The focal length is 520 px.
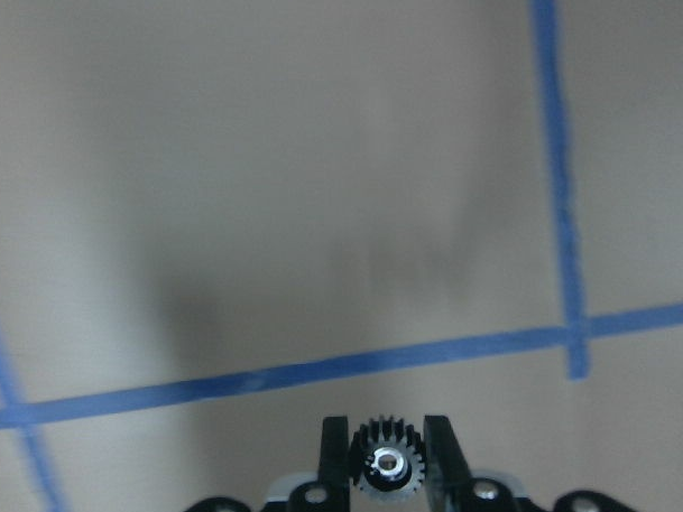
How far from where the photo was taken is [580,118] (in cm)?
19.4

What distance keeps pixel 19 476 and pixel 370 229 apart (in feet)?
0.59

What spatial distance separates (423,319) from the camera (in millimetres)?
208

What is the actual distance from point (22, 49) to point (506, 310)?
0.20 m

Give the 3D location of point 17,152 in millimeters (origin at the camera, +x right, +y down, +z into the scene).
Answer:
(-119, -38, 191)

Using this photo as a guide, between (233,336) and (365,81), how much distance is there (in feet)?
0.36

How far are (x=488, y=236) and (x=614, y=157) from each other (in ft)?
0.18

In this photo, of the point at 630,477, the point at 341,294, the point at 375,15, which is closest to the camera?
the point at 375,15

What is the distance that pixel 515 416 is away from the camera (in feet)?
0.71

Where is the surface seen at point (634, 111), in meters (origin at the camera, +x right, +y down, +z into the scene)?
(0.109, -0.054, 0.194)

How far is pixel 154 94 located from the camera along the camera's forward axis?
0.19 meters

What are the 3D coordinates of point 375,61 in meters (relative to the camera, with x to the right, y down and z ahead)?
(0.012, -0.070, 0.188)

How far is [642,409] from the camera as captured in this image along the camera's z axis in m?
0.22

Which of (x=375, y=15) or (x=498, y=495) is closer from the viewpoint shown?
(x=498, y=495)

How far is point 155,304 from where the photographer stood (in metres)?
0.20

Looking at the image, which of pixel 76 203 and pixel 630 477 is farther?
pixel 630 477

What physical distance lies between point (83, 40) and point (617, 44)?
191 millimetres

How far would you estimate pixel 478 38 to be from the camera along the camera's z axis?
0.613ft

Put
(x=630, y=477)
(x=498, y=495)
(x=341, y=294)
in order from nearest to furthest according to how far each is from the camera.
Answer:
(x=498, y=495)
(x=341, y=294)
(x=630, y=477)

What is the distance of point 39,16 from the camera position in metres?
0.18

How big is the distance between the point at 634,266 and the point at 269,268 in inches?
5.69

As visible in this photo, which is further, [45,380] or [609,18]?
[45,380]

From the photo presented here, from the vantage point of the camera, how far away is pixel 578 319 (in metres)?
0.21
